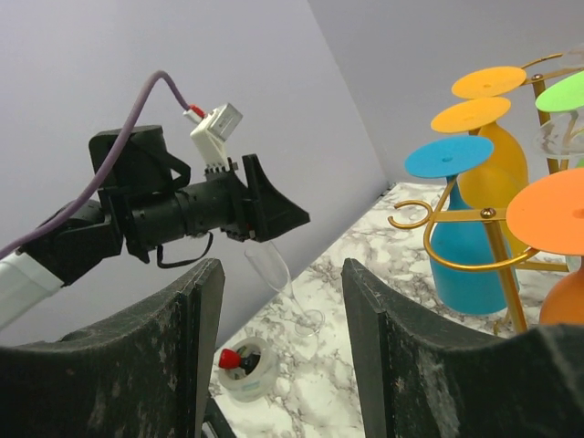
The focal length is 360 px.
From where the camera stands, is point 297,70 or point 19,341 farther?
point 297,70

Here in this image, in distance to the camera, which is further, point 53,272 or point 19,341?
point 19,341

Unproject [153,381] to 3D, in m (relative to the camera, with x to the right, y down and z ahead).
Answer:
(-0.031, 0.035, 0.077)

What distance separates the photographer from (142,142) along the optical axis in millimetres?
337

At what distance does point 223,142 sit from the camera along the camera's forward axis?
0.397 metres

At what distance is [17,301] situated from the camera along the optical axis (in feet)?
1.131

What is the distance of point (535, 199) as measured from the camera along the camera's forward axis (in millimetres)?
223

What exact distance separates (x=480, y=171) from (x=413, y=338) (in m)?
0.372

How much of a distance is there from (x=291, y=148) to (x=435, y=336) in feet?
2.684

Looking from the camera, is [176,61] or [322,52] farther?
[322,52]

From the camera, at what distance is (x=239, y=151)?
79.3cm

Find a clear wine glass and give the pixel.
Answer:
(282,274)

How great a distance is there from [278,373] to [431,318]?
0.630 meters

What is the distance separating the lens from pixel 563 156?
0.811 ft

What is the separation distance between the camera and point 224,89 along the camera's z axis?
29.61 inches

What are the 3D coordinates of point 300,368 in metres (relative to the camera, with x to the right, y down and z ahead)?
(0.011, 0.264, 0.644)

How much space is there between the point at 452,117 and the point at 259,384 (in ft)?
1.726

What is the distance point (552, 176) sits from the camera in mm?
227
